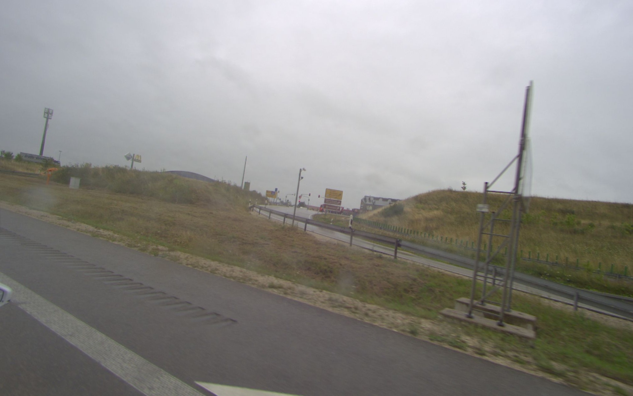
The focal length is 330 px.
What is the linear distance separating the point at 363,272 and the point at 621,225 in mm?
60539

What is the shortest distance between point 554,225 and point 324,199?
1418 inches

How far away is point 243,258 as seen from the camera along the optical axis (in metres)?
10.3

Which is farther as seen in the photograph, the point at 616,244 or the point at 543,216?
the point at 543,216

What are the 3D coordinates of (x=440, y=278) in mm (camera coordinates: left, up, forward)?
(-3495, -1939, 9244)

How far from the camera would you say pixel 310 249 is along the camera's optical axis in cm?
1223

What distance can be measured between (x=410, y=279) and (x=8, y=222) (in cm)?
1093

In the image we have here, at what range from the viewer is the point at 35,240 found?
7045 mm

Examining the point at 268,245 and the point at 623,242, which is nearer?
the point at 268,245

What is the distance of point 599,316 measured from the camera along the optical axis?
7467mm

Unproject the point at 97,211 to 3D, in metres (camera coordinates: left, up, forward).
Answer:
(11.18, -0.20, 16.49)

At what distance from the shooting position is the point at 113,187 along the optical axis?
41415mm

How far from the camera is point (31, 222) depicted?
9.38 metres

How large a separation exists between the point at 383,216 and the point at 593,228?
109 feet

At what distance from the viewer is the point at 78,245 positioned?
7.08 metres

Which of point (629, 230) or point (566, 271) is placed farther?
point (629, 230)

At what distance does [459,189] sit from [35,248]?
249ft

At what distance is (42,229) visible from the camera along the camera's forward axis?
8369 millimetres

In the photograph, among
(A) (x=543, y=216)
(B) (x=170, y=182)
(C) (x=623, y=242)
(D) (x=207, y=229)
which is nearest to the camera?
(D) (x=207, y=229)

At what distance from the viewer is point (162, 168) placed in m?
42.8

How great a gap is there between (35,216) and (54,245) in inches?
237

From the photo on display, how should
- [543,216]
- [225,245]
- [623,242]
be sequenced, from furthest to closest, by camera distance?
1. [543,216]
2. [623,242]
3. [225,245]

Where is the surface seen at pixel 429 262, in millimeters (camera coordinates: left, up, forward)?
(-4853, -2327, 14106)
